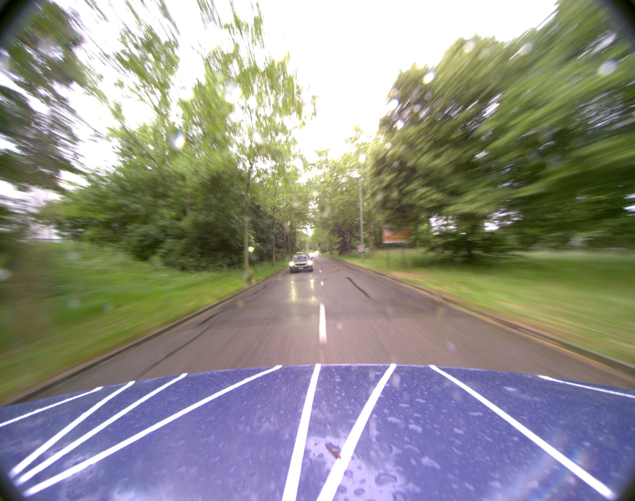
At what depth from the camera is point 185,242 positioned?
14.9m

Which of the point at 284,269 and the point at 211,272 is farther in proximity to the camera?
the point at 284,269

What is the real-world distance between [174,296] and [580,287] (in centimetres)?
1287

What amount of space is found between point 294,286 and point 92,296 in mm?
7419

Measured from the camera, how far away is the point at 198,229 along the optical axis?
14479mm

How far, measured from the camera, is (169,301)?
7683 millimetres

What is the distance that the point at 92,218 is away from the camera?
14.6 m

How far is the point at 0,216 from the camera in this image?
871 cm

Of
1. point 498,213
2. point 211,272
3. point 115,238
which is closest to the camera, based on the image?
point 498,213

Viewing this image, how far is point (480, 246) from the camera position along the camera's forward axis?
12.7m

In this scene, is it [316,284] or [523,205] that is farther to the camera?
[316,284]

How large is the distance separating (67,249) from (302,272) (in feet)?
48.4

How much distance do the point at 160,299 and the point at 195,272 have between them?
676 centimetres

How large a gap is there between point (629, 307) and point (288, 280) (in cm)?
1209

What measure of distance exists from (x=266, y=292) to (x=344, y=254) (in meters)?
45.2

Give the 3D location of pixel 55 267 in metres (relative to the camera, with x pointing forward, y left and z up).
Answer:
(10.48, 12.36, -0.66)

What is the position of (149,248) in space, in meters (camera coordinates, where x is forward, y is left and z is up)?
(15.83, 12.01, 0.28)

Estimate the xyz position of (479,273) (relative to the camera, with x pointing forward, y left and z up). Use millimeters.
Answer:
(10130, -7317, -919)

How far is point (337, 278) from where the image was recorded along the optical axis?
14.1m

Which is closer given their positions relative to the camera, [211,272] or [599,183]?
[599,183]

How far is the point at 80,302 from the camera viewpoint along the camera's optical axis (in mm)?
6712

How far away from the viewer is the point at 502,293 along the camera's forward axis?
6.51 metres

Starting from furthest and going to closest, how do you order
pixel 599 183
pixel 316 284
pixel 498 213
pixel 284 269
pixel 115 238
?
pixel 284 269
pixel 115 238
pixel 316 284
pixel 498 213
pixel 599 183
